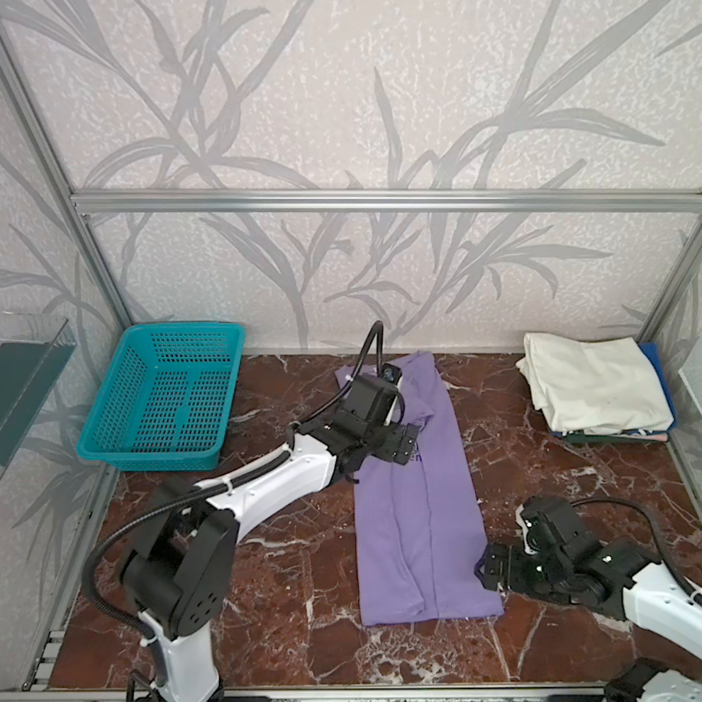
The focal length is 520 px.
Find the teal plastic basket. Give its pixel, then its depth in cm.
(166, 402), 114.3 cm
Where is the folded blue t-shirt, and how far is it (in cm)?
(652, 349), 120.3 cm
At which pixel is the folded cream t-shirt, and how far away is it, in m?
(608, 385), 1.061 m
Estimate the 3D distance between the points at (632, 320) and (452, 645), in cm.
85.4
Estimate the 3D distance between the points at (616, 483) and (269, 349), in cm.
82.5
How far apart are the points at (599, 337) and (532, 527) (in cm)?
73.8
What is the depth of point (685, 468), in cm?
109.3
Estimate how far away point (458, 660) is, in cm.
81.1
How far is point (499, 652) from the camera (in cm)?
82.0
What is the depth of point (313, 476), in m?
0.622
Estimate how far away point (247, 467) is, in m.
0.563
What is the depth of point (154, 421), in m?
1.111
